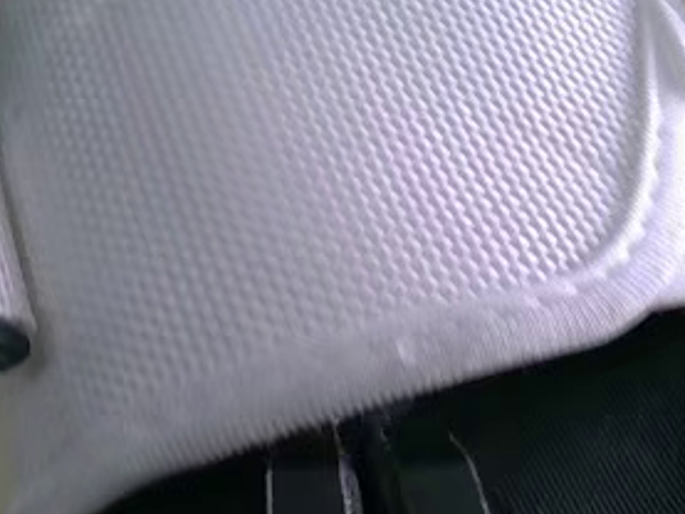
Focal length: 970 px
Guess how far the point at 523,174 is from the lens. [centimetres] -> About 9.1 centimeters
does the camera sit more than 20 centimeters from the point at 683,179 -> Nope
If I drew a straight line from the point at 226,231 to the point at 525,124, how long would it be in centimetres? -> About 3.0 centimeters
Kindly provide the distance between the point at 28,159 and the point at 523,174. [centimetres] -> About 4.9 centimeters
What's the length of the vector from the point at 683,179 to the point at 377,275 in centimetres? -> About 3.2 centimeters
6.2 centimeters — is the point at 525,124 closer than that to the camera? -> Nope
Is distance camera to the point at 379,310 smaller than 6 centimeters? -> Nope
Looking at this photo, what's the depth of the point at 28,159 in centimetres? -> About 9.7 centimeters
